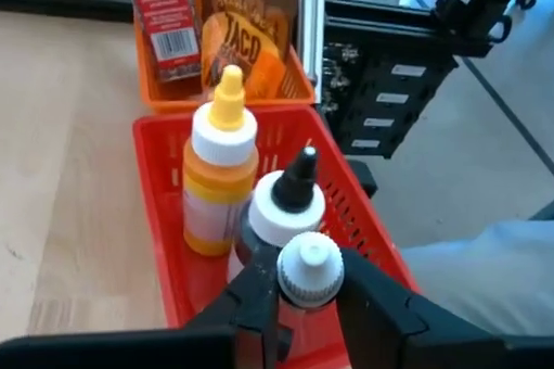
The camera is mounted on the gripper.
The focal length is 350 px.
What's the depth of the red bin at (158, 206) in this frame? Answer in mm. 168
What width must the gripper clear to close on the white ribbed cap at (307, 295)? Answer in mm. 17
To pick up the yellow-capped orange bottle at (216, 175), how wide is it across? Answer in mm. 34
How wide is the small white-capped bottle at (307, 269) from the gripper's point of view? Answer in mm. 17
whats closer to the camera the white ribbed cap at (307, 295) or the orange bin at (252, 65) white ribbed cap
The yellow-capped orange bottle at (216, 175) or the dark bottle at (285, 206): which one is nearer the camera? dark bottle
